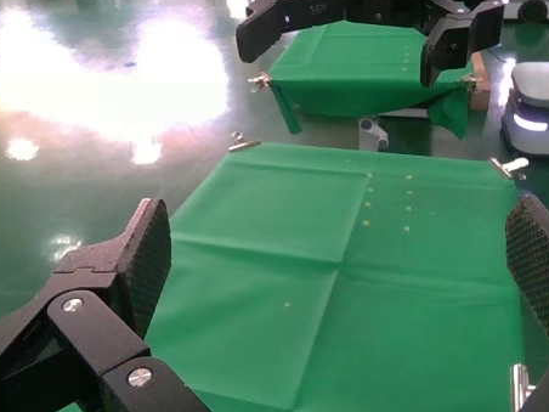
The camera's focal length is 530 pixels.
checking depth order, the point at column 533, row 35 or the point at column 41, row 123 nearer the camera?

The point at column 41, row 123

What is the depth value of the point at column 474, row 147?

2.27 m

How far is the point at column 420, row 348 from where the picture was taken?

0.69 m

